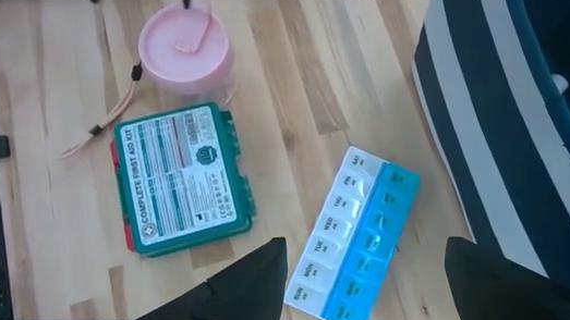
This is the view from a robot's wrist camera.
Looking at this picture, how long is the pill organiser near [334, 290]?
(a) 185 mm (b) 113 mm
a

Compared to 220 mm, is the pill organiser near [334, 290] wider?
(a) No (b) Yes
a

Checking: how far is the pill organiser near [334, 290] from my camera right now?
(a) 567 mm (b) 370 mm (c) 868 mm (d) 1329 mm
b

